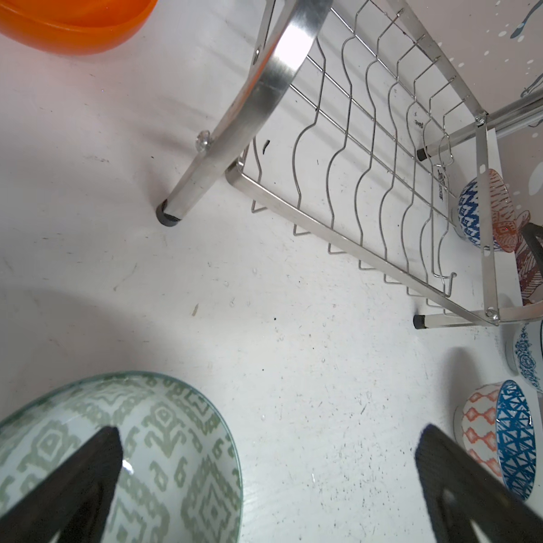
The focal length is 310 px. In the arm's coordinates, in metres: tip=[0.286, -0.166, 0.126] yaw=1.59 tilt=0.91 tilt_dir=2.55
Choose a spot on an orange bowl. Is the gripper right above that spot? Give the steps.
Orange bowl: at (68, 27)
Where the gripper would land: (181, 407)
Offset right in the image ≈ -0.067 m
Offset up in the image ≈ 0.156 m
Image right, in the arm's axes = (cos(yaw), sin(yaw)) = (cos(1.59), sin(1.59)) = (-0.019, 1.000)
Image up, in the arm's axes = (-sin(yaw), cos(yaw)) = (-1.000, -0.019)
Move = offset right × image right + offset up × image up = -0.067 × (-0.019, 1.000) + 0.156 × (-1.000, -0.019) = (-0.155, -0.070) m
New position = tip + move = (0.286, -0.166) + (-0.155, -0.070) = (0.131, -0.236) m
Length of the move = √((-0.155)² + (-0.070)²) = 0.170 m
Lined up (within 0.02 m)? 0.170 ≥ 0.02, so no
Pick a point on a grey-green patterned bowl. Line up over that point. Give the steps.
Grey-green patterned bowl: at (176, 500)
Where the gripper would land: (181, 407)
Offset right in the image ≈ 0.012 m
Offset up in the image ≈ -0.048 m
Image right, in the arm's axes = (cos(yaw), sin(yaw)) = (cos(1.59), sin(1.59)) = (-0.019, 1.000)
Image up, in the arm's axes = (-sin(yaw), cos(yaw)) = (-1.000, -0.019)
Move = offset right × image right + offset up × image up = 0.012 × (-0.019, 1.000) + (-0.048) × (-1.000, -0.019) = (0.048, 0.013) m
New position = tip + move = (0.286, -0.166) + (0.048, 0.013) = (0.334, -0.153) m
Length of the move = √(0.048² + 0.013²) = 0.050 m
Already lined up (within 0.02 m)? 0.050 ≥ 0.02, so no
